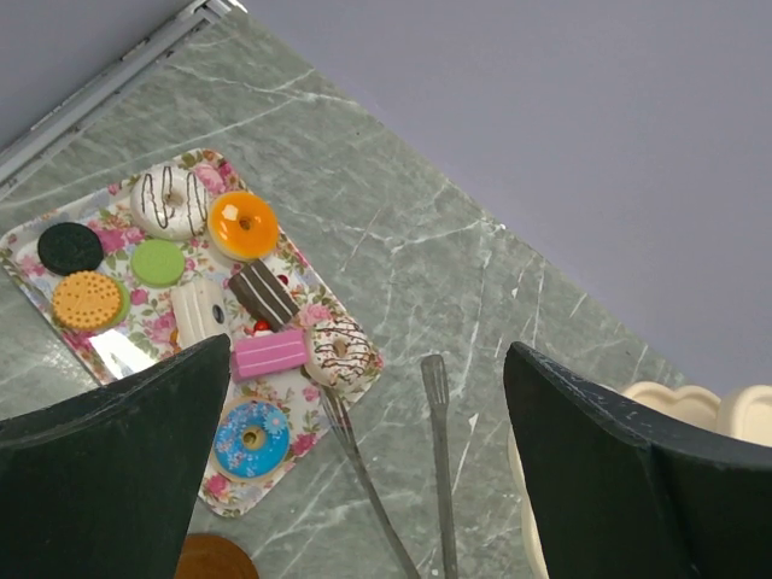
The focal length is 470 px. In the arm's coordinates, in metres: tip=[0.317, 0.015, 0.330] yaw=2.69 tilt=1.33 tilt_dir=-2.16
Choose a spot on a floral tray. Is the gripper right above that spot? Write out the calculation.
Floral tray: at (122, 350)
Where the gripper would land: (189, 438)
Gap right in the image ~ -0.065 m
Gap up in the image ~ 0.065 m
Image right, in the arm's axes = (cos(yaw), sin(yaw)) = (cos(2.69), sin(2.69)) = (-0.900, 0.436)
Image up, in the arm's axes = (-sin(yaw), cos(yaw)) = (-0.436, -0.900)
Move = gap right * image right + gap up * image up = -0.065 * (-0.900, 0.436) + 0.065 * (-0.436, -0.900) = (0.030, -0.087) m
New position = tip + move = (0.317, 0.015) + (0.030, -0.087) = (0.347, -0.072) m
Distance to move = sqrt(0.030**2 + (-0.087)**2) = 0.092 m
Lined up (within 0.02 m)? 0.092 >= 0.02, so no
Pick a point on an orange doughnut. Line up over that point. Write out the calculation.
Orange doughnut: at (243, 222)
Where the gripper would land: (189, 438)
Gap right in the image ~ 0.010 m
Gap up in the image ~ 0.199 m
Image right, in the arm's axes = (cos(yaw), sin(yaw)) = (cos(2.69), sin(2.69)) = (-0.900, 0.436)
Image up, in the arm's axes = (-sin(yaw), cos(yaw)) = (-0.436, -0.900)
Move = gap right * image right + gap up * image up = 0.010 * (-0.900, 0.436) + 0.199 * (-0.436, -0.900) = (-0.096, -0.175) m
New position = tip + move = (0.317, 0.015) + (-0.096, -0.175) = (0.221, -0.160) m
Distance to move = sqrt((-0.096)**2 + (-0.175)**2) = 0.200 m
Lined up already (within 0.02 m)? 0.200 >= 0.02, so no
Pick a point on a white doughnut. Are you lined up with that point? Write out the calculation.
White doughnut: at (170, 199)
Where the gripper would land: (189, 438)
Gap right in the image ~ -0.057 m
Gap up in the image ~ 0.199 m
Image right, in the arm's axes = (cos(yaw), sin(yaw)) = (cos(2.69), sin(2.69)) = (-0.900, 0.436)
Image up, in the arm's axes = (-sin(yaw), cos(yaw)) = (-0.436, -0.900)
Move = gap right * image right + gap up * image up = -0.057 * (-0.900, 0.436) + 0.199 * (-0.436, -0.900) = (-0.035, -0.204) m
New position = tip + move = (0.317, 0.015) + (-0.035, -0.204) = (0.282, -0.189) m
Distance to move = sqrt((-0.035)**2 + (-0.204)**2) = 0.207 m
Lined up (within 0.02 m)? 0.207 >= 0.02, so no
